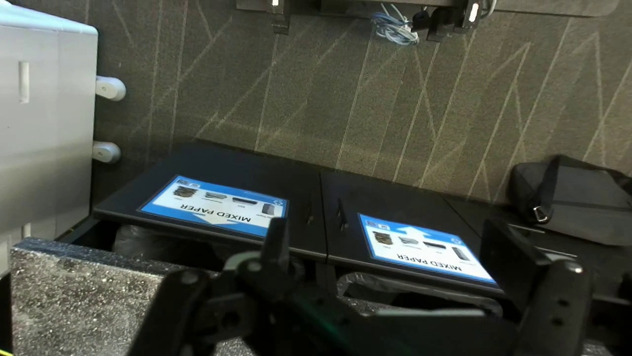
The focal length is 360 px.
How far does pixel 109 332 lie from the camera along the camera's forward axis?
0.556 m

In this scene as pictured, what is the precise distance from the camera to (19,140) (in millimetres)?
901

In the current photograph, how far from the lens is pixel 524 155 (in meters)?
1.338

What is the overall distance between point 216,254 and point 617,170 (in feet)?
4.784

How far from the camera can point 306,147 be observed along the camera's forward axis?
1.319 m

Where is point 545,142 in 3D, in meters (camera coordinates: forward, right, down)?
(1.320, 0.832, -0.137)

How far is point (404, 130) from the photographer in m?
1.304

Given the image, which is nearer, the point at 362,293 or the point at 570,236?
the point at 362,293

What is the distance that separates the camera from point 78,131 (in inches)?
44.98

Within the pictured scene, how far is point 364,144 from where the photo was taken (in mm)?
1319

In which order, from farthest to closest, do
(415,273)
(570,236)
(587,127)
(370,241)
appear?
1. (587,127)
2. (570,236)
3. (370,241)
4. (415,273)

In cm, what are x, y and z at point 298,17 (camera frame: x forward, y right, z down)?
(118.6, -6.2, -53.3)

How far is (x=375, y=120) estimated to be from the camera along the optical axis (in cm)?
129.3

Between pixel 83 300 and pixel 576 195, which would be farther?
pixel 576 195

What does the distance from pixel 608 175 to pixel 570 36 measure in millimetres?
497

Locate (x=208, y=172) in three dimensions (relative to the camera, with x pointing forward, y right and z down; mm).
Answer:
(986, -297, -20)

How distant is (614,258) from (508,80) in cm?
63.6

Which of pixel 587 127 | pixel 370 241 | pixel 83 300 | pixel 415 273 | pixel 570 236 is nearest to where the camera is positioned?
pixel 83 300

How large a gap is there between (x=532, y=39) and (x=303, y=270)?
3.607ft

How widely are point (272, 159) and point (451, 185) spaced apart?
26.70 inches

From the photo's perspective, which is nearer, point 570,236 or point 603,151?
point 570,236

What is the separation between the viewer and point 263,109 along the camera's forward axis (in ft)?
4.189

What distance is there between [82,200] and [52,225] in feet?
0.539
